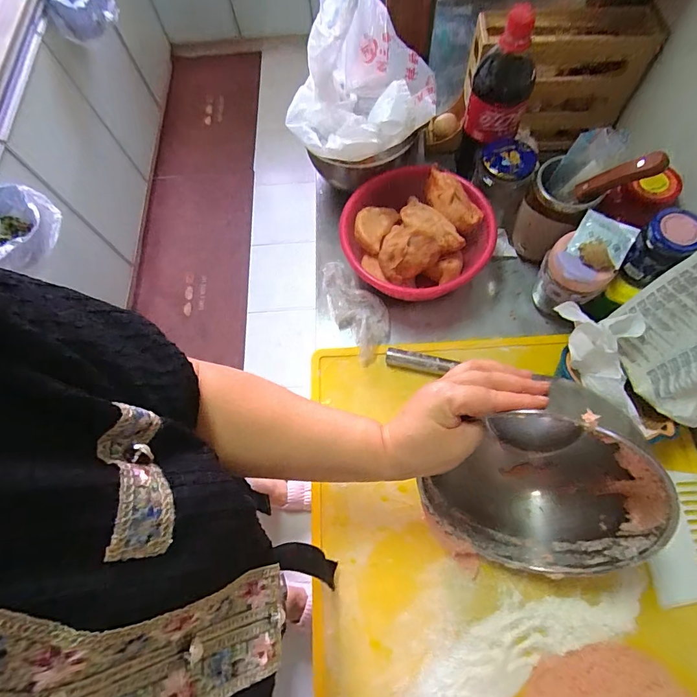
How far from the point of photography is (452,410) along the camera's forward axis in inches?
13.83

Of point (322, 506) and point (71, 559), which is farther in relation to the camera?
point (322, 506)

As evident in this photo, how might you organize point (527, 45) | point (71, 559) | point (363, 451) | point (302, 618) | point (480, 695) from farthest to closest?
point (302, 618) → point (527, 45) → point (480, 695) → point (363, 451) → point (71, 559)

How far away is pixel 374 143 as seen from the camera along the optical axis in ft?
1.733

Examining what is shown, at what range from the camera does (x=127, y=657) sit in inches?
8.55

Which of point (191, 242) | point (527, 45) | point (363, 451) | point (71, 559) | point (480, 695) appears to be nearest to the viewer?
point (71, 559)

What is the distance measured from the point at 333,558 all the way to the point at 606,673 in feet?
1.048

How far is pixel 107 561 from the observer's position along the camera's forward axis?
0.681 ft

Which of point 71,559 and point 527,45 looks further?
point 527,45

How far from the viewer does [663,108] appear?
54.1 cm

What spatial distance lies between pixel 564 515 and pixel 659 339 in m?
0.234

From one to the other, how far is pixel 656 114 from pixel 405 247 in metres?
0.380

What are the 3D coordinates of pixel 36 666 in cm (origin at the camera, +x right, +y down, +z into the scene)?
(-13.8, 14.1, 18.1)

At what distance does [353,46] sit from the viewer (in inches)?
22.92

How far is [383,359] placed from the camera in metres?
0.596

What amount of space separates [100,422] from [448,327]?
48.7 cm

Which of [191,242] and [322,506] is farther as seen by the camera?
[191,242]

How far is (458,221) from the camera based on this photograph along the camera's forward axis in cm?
59.0

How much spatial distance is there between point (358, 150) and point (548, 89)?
1.114ft

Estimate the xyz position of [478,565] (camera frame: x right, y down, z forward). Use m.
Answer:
(0.158, 0.265, 0.498)

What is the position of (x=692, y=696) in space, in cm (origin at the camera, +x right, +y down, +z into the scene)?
(37.5, 37.9, 44.5)

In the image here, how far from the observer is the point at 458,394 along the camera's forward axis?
0.356m

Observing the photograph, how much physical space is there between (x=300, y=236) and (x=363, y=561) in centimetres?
140.5
